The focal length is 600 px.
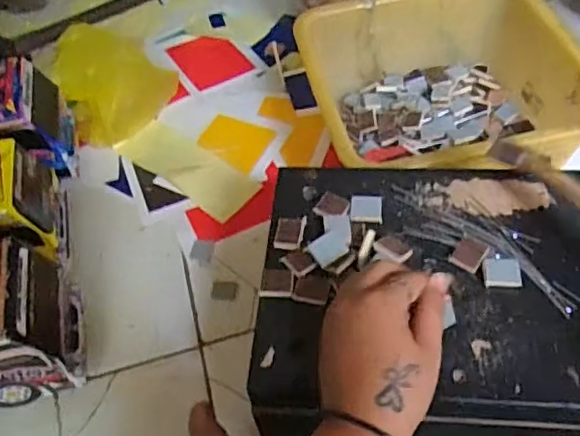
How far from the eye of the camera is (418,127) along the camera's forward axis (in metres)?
0.671

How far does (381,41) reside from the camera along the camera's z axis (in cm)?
72.6

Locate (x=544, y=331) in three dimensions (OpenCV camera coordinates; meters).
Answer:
(0.174, 0.077, 0.409)

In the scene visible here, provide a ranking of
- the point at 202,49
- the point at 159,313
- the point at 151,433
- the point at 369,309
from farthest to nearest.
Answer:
1. the point at 202,49
2. the point at 159,313
3. the point at 151,433
4. the point at 369,309

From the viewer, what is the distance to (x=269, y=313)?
1.414 feet

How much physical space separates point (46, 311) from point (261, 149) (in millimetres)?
322

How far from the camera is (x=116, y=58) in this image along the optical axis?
2.283 feet

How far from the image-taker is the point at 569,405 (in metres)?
0.376

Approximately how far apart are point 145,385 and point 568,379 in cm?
35.8

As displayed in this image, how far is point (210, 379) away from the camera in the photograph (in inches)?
21.77

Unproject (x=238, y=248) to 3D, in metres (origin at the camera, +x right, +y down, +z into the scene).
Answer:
(-0.055, 0.033, 0.642)

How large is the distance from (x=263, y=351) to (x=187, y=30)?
627 millimetres

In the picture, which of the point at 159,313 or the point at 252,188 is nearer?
the point at 159,313

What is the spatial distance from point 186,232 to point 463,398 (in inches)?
14.53

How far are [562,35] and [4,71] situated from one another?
1.911ft

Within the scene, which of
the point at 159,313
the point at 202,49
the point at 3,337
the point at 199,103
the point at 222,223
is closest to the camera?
the point at 3,337

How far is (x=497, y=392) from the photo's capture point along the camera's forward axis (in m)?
0.387

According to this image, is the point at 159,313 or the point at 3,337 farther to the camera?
the point at 159,313

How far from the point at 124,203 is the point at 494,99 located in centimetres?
45.5

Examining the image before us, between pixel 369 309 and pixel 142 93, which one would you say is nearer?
pixel 369 309

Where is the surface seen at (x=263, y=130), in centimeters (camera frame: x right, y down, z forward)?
(-3.3, -10.8, 73.8)

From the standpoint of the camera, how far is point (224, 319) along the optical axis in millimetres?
589

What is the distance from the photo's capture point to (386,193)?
0.495m
